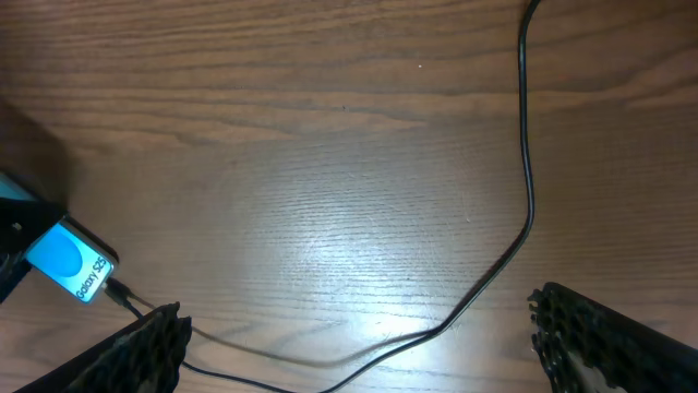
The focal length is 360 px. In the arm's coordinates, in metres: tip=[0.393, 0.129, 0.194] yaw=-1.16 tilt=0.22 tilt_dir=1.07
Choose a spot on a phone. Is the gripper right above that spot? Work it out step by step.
Phone: pixel (63, 252)
Where the gripper would land: (380, 175)
Offset right in the image ≈ -0.304 m
Offset up in the image ≈ -0.086 m
Image right, in the arm's axes = (cos(yaw), sin(yaw)) = (cos(-1.16), sin(-1.16)) = (0.399, -0.917)
Image up, in the arm's axes = (-sin(yaw), cos(yaw)) = (0.917, 0.399)
Move = offset right × image right + offset up × image up = -0.304 × (0.399, -0.917) + (-0.086) × (0.917, 0.399) = (-0.200, 0.244) m
Goal = tip + move = (0.393, 0.129) + (-0.200, 0.244) = (0.193, 0.373) m
Length of the move = √((-0.200)² + 0.244²) = 0.315 m
Lined up (within 0.02 m)? 0.315 ≥ 0.02, so no
